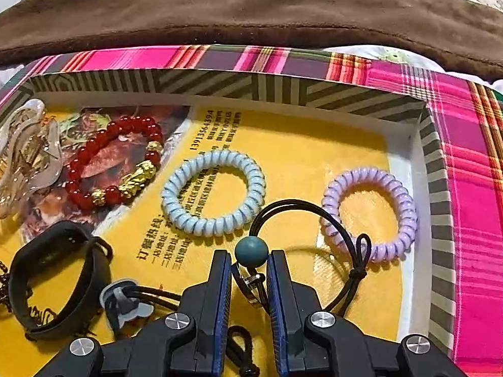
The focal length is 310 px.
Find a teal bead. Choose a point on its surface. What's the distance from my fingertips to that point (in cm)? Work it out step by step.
Where the fingertips would meet: at (248, 268), depth ≈ 12.9 cm
Teal bead: at (252, 250), depth ≈ 11.7 cm
Ahead = object depth − fingertip depth = 11.7 − 12.9 = -1.2 cm
Right of the fingertips ≈ 0.1 cm
Down from the fingertips ≈ -1.0 cm
Straight-line distance = √(ahead² + right² + down²) = √((-1.2)² + 0.1² + (-1.0)²) = 1.6 cm
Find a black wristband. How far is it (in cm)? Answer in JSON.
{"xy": [64, 239], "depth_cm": 14.1}
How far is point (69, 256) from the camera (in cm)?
15.0
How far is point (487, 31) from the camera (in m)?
0.403
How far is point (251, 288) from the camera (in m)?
0.120
